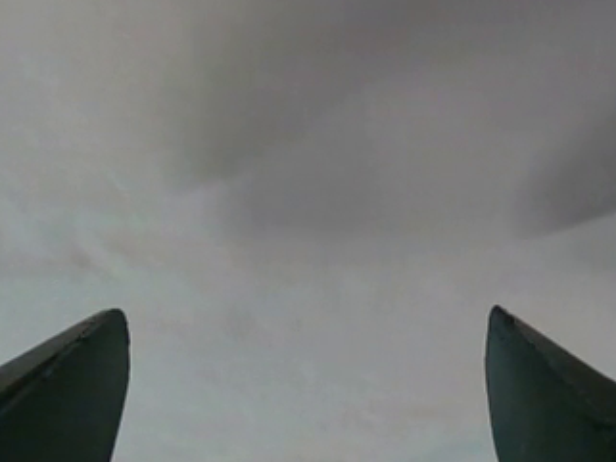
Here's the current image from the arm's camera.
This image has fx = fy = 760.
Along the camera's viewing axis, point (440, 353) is 0.194 metres out.
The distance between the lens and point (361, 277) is 0.180 metres.
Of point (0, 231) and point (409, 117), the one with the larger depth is point (0, 231).
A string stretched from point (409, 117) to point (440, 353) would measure 0.073 metres.
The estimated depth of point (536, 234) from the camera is 0.162 metres.
